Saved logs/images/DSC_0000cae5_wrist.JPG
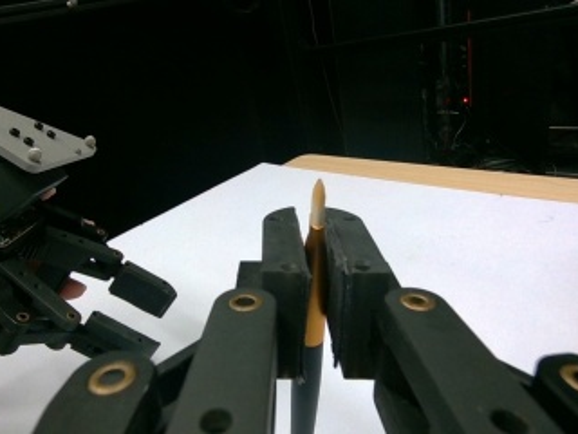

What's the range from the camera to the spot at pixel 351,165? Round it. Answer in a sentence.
The image puts the spot at pixel 351,165 at a depth of 0.7m.
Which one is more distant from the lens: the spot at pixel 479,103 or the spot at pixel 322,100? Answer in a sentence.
Of the spot at pixel 479,103 and the spot at pixel 322,100, the more distant from the viewpoint is the spot at pixel 479,103.
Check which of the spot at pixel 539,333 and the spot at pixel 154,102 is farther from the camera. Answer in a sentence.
Ranking the spot at pixel 539,333 and the spot at pixel 154,102 by depth, the farther comes out as the spot at pixel 154,102.
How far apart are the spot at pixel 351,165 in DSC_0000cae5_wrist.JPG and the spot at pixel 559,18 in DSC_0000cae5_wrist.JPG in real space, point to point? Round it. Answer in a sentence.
As the crow flies, the spot at pixel 351,165 in DSC_0000cae5_wrist.JPG to the spot at pixel 559,18 in DSC_0000cae5_wrist.JPG is 0.7m.
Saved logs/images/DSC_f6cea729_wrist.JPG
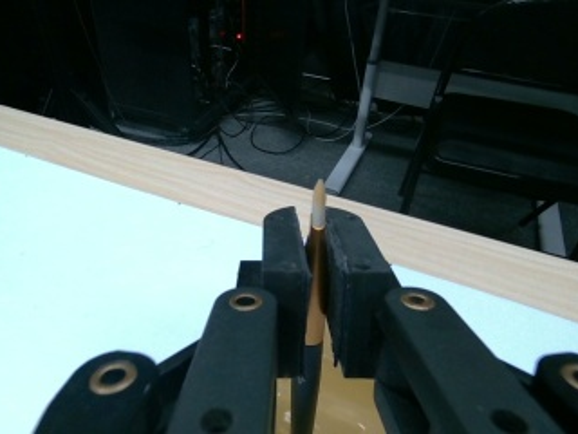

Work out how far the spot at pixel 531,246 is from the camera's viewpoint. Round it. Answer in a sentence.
From where the picture was taken, the spot at pixel 531,246 is about 1.3m away.
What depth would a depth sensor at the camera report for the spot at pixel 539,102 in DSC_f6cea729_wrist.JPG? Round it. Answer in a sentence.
The distance from the camera to the spot at pixel 539,102 in DSC_f6cea729_wrist.JPG comes out to 1.3m.
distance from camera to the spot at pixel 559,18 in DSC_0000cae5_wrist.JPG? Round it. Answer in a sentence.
Measured from the camera, the spot at pixel 559,18 in DSC_0000cae5_wrist.JPG is 0.9m away.
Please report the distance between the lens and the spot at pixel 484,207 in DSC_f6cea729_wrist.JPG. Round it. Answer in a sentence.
Relative to the camera, the spot at pixel 484,207 in DSC_f6cea729_wrist.JPG sits at a depth of 1.5m.
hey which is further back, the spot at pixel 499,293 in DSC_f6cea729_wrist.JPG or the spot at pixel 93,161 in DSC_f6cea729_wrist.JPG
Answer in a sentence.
Of the pair the spot at pixel 499,293 in DSC_f6cea729_wrist.JPG and the spot at pixel 93,161 in DSC_f6cea729_wrist.JPG, the one farther out is the spot at pixel 93,161 in DSC_f6cea729_wrist.JPG.
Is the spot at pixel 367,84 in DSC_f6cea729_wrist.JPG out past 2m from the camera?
Nope.
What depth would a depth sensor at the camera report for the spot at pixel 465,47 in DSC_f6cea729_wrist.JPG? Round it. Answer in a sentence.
The depth of the spot at pixel 465,47 in DSC_f6cea729_wrist.JPG is 0.8m.
